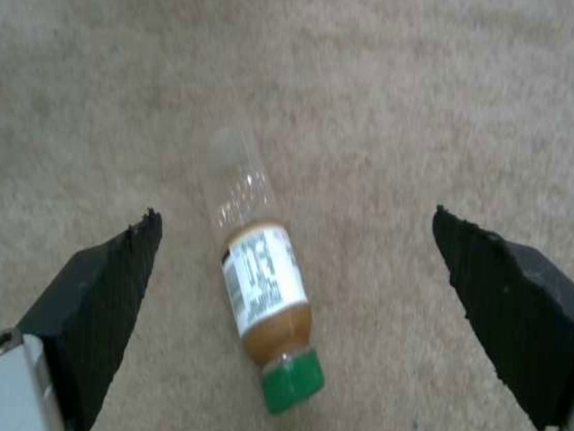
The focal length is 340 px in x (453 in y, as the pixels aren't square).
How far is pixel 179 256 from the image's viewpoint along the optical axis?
26.9cm

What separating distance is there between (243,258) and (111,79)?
216 millimetres

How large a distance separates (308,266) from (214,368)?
0.328 ft

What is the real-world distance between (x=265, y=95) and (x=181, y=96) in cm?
8.7

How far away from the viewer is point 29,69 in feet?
1.039

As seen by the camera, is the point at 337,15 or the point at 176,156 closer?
the point at 176,156

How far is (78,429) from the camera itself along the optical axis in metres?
0.075

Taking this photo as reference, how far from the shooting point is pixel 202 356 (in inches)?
9.44

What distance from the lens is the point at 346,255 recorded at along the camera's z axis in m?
0.299

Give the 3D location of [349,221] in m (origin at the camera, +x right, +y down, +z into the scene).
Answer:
(0.058, 0.004, 0.315)

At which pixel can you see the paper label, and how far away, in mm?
(264,278), 227 mm

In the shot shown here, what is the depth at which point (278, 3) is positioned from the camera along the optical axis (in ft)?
1.414

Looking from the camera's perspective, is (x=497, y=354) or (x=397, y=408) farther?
(x=397, y=408)

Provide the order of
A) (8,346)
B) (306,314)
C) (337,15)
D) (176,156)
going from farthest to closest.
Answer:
(337,15) > (176,156) > (306,314) > (8,346)

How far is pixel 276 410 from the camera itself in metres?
0.216

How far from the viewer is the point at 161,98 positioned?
334 mm

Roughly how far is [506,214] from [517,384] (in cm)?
31.6

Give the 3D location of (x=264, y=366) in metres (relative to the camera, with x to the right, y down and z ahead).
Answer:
(-0.015, 0.076, 0.223)
